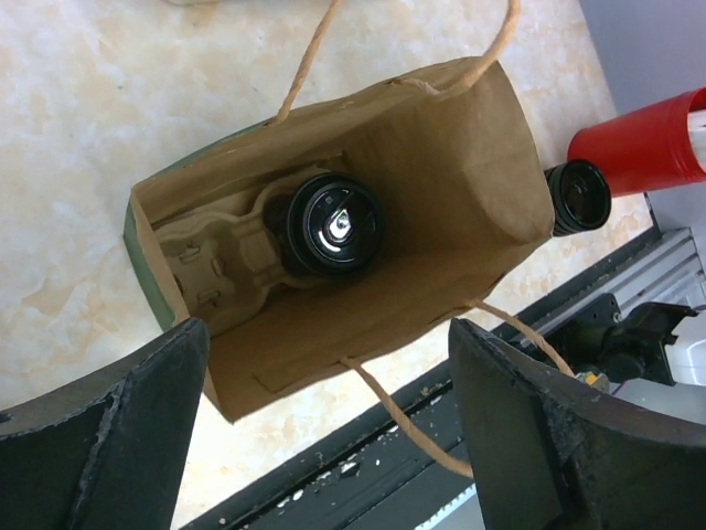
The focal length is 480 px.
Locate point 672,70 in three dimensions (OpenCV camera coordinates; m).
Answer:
(0.465, -0.284, 0.715)

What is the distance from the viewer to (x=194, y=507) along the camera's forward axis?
44.2 cm

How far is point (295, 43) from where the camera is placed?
50.8 cm

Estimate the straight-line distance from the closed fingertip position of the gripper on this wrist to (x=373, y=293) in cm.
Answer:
19.5

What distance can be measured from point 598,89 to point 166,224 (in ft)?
2.116

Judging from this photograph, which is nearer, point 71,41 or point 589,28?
point 71,41

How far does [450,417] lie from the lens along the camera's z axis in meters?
0.571

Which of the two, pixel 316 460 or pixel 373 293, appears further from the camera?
pixel 316 460

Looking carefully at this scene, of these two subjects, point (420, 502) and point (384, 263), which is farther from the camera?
point (420, 502)

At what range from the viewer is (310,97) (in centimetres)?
51.2

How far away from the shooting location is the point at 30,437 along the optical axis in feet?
0.192

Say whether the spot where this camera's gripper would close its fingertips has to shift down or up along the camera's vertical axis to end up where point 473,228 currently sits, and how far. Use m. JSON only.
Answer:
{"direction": "up", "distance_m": 0.044}

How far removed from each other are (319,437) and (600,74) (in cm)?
65.2

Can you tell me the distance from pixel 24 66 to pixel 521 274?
58.7 centimetres

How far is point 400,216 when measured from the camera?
1.275 feet

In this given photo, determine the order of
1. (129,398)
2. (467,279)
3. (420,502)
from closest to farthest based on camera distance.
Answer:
(129,398)
(467,279)
(420,502)

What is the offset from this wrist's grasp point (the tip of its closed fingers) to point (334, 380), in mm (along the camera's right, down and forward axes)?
(-12, 104, 361)

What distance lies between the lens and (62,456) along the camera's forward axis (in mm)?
65

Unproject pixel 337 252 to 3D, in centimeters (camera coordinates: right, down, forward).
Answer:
(-1.3, -1.0, 38.6)

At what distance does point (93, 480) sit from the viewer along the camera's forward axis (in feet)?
0.244

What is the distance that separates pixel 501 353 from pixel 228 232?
0.356 meters

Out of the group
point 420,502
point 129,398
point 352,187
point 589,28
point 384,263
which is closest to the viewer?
point 129,398

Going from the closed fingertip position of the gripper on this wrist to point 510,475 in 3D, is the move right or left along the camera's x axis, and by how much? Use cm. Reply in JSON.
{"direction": "right", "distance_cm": 4.1}

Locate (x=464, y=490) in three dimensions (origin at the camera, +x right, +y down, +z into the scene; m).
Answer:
(0.132, 0.267, 0.569)

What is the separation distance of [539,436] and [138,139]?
44.5 centimetres

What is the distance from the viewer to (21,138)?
392 millimetres

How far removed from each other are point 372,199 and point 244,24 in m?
0.248
